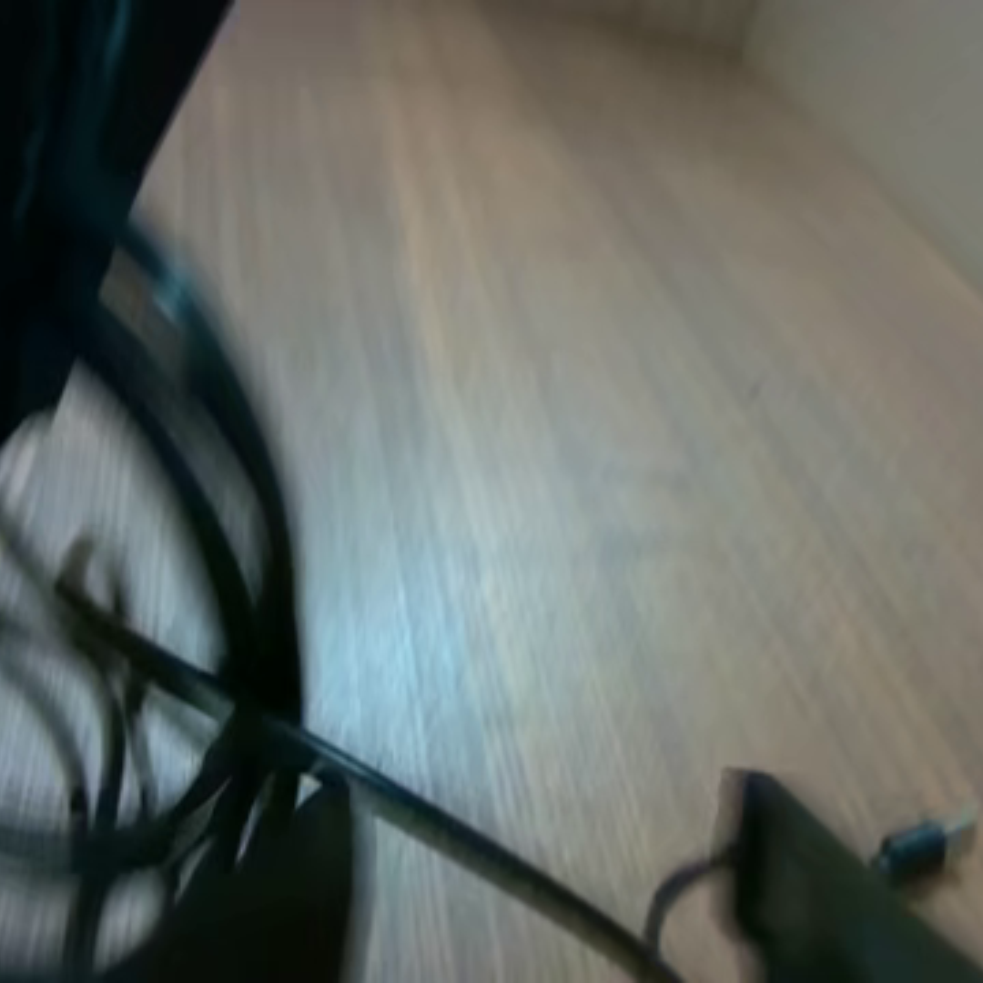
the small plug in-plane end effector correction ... right 0.10 metres; down 0.13 metres
